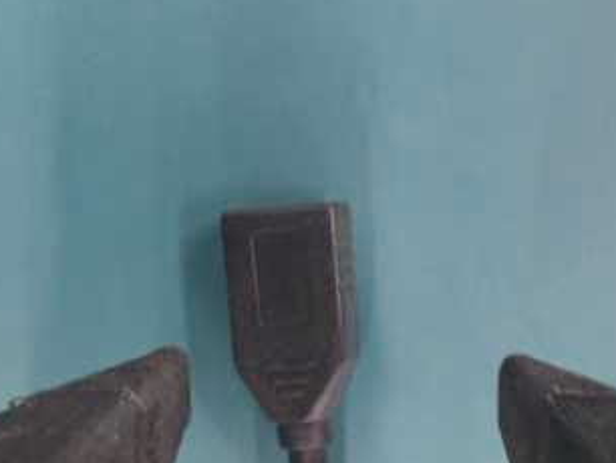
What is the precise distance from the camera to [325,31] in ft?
0.617

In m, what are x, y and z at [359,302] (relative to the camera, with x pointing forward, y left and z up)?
(0.190, -0.008, -0.011)

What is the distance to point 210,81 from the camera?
0.619ft

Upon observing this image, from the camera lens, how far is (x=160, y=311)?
19.0 cm

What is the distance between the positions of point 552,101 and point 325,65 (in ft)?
0.110

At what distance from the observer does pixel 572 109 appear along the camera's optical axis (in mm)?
188

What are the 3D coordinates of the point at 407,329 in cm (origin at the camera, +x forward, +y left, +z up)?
(19.0, -1.5, -1.5)

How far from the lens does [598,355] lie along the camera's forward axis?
0.190 meters

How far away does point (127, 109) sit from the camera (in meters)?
0.189

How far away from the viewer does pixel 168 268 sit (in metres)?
0.190

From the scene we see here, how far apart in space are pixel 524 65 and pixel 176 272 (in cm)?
5.9

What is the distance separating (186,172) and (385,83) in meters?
0.032

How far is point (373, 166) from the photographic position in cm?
18.9

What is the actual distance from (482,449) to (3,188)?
81 millimetres

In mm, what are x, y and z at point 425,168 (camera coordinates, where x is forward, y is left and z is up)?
(189, -17, 9)

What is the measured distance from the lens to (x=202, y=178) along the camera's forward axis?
189 mm

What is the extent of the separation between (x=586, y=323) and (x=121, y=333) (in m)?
0.069
